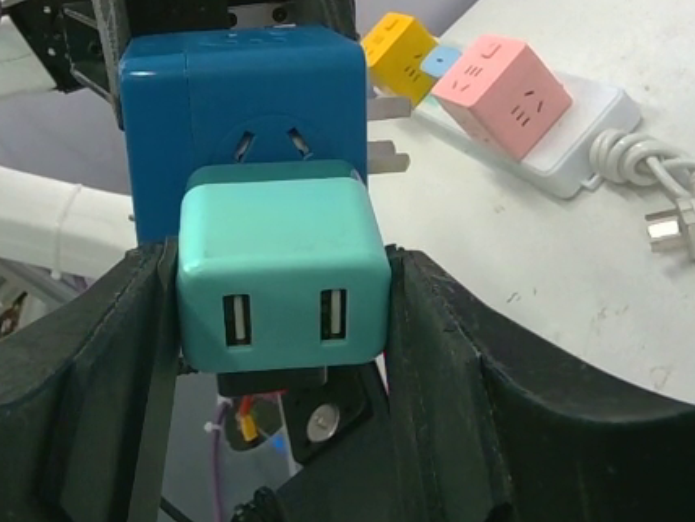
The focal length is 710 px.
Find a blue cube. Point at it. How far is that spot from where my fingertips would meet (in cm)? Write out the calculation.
Where the fingertips would meet: pixel (282, 259), depth: about 14.9 cm
Blue cube: pixel (239, 109), depth: about 16.5 cm
Ahead = object depth - fingertip depth = 16.5 - 14.9 = 1.6 cm
Right of the fingertips: about -1.0 cm
Down from the fingertips: about -3.3 cm
Straight-line distance = sqrt(ahead^2 + right^2 + down^2) = sqrt(1.6^2 + (-1.0)^2 + (-3.3)^2) = 3.8 cm
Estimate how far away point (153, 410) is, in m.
0.114
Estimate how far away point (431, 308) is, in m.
0.105
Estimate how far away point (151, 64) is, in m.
0.160
